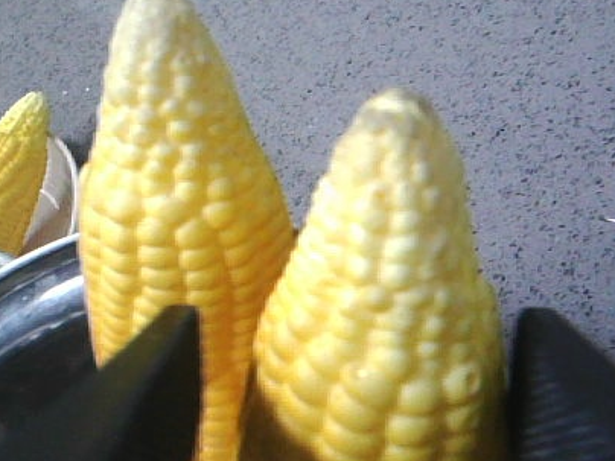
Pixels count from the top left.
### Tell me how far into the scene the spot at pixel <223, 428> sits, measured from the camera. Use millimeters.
Around 153 millimeters.

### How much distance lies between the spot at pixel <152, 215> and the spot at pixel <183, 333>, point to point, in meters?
roughly 0.024 meters

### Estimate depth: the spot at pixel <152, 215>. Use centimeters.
Estimated at 13.2 centimeters.

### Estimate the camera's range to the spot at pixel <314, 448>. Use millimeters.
Approximately 110 millimeters.

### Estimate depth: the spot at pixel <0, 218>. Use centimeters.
Roughly 41.4 centimeters from the viewpoint.

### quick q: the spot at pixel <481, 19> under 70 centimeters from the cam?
Yes.

